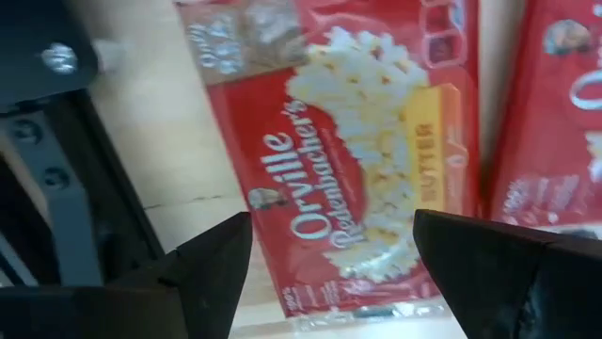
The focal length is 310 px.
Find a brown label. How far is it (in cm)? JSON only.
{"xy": [245, 37], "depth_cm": 10.2}
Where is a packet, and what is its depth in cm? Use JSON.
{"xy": [340, 76], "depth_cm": 10.8}
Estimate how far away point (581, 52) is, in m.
0.102
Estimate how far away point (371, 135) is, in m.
0.117
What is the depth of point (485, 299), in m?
0.069
